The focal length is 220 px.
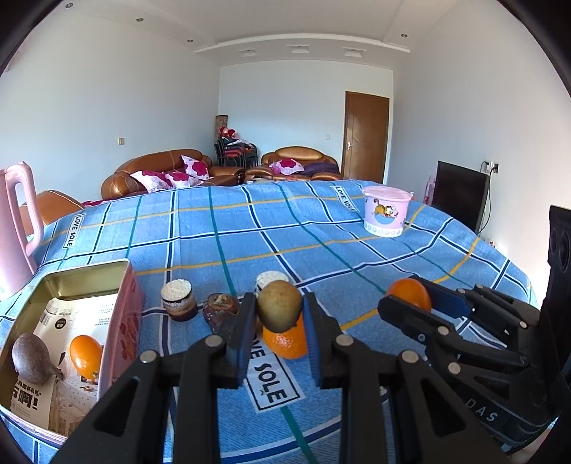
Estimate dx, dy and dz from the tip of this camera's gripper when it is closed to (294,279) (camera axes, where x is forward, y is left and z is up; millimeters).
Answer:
(134, -19, -9)

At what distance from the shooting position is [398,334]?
17.6 centimetres

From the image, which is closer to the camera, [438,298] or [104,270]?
[438,298]

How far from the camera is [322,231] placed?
1.273 feet

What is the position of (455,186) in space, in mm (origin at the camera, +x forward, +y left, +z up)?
(1376, -1523, 494)

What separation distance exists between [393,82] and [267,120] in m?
2.726

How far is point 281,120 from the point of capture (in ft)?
12.443

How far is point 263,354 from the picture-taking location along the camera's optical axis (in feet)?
0.551

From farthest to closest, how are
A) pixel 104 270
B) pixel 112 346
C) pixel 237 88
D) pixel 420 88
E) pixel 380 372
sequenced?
pixel 237 88 > pixel 420 88 > pixel 104 270 > pixel 112 346 > pixel 380 372

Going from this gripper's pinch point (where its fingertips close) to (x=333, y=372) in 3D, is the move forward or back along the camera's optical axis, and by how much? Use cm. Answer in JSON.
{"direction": "back", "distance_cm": 6.4}

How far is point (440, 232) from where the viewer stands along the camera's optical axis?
0.344m

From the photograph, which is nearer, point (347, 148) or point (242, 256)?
point (242, 256)

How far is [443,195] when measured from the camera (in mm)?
1529

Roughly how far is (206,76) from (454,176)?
14.271 ft

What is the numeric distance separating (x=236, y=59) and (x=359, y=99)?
101.97 inches

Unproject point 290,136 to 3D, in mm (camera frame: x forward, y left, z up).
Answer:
(3887, -221, 2104)

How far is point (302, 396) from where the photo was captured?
131 millimetres

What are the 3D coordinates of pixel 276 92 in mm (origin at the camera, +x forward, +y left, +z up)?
(3555, 51, 2997)

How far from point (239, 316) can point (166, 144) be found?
11.593 feet

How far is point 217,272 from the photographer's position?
0.273 meters

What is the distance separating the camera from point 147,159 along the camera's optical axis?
226.9cm

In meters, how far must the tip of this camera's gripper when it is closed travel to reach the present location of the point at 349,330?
0.102

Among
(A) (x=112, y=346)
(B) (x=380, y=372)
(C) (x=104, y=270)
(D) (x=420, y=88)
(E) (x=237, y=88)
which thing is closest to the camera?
(B) (x=380, y=372)

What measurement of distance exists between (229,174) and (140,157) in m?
1.439

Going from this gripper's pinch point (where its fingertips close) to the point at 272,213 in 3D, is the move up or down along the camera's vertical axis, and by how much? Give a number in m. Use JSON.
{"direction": "up", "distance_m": 0.096}

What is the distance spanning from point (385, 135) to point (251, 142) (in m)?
2.706

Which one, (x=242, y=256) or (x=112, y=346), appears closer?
(x=112, y=346)
